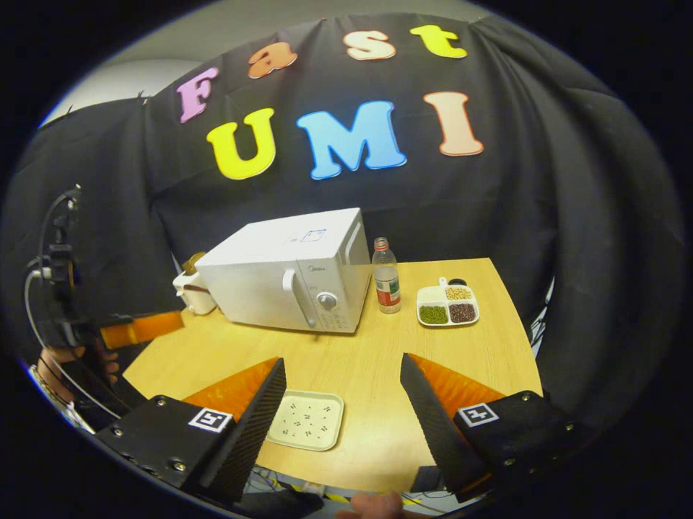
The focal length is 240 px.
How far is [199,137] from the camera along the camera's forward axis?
28.84 inches

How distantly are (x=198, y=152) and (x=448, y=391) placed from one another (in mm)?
1159

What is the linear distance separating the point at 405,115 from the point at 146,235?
54.29 inches

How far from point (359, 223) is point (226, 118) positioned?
2.518 feet

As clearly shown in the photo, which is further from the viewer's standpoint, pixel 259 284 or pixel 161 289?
pixel 161 289

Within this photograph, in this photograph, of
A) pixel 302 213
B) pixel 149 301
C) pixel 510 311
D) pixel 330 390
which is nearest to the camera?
pixel 330 390

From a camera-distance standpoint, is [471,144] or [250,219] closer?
[471,144]

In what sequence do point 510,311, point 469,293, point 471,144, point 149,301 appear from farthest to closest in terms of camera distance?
point 149,301
point 471,144
point 469,293
point 510,311

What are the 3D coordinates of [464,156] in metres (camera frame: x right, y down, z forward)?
(0.410, -0.405, 0.652)

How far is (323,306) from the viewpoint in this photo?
491mm

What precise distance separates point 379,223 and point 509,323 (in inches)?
22.64

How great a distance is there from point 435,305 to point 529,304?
665mm

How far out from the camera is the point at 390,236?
2.757 feet

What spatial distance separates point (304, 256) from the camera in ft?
1.425

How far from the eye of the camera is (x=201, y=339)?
23.09 inches

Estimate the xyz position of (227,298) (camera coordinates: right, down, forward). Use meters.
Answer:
(-0.326, 0.119, 0.565)

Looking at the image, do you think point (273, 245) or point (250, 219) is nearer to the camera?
point (273, 245)

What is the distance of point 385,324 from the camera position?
1.775ft

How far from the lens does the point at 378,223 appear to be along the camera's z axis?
0.827m

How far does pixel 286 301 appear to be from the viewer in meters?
0.510

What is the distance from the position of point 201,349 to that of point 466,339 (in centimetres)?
71.2

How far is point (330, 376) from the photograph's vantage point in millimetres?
425

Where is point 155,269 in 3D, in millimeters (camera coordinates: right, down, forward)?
(-1105, 56, 1003)
